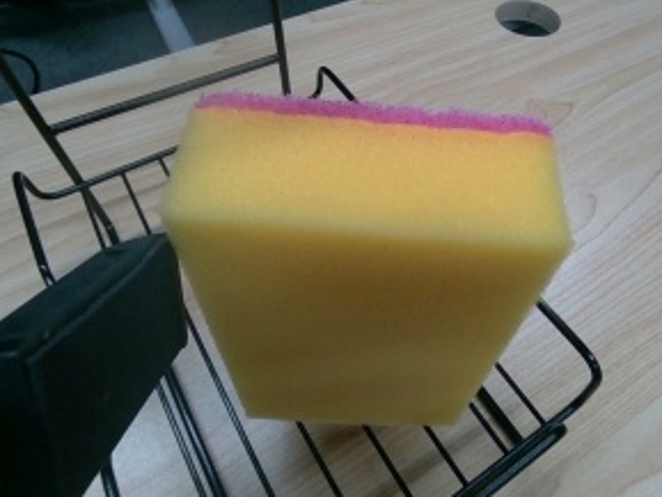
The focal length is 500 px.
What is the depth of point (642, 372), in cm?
21.7
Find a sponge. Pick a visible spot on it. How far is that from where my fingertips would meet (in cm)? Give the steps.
Where the fingertips would meet: at (418, 255), depth ≈ 11.4 cm
Sponge: at (367, 221), depth ≈ 8.3 cm
Ahead = object depth - fingertip depth = 8.3 - 11.4 = -3.1 cm
Right of the fingertips ≈ -1.1 cm
Down from the fingertips ≈ -0.8 cm
Straight-line distance = √(ahead² + right² + down²) = √((-3.1)² + (-1.1)² + (-0.8)²) = 3.4 cm
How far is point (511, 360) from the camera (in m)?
0.218
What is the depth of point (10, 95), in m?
1.270
